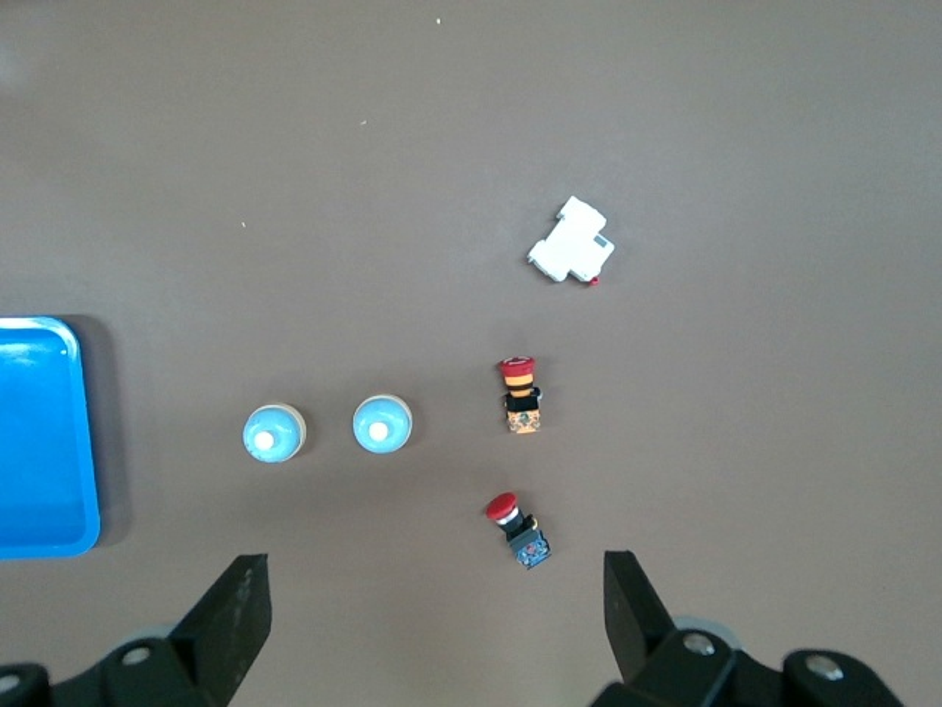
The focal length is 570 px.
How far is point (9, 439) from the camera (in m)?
0.633
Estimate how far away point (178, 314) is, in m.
0.618
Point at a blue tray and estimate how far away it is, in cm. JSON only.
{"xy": [50, 519], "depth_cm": 64.5}
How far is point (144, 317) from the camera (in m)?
0.619
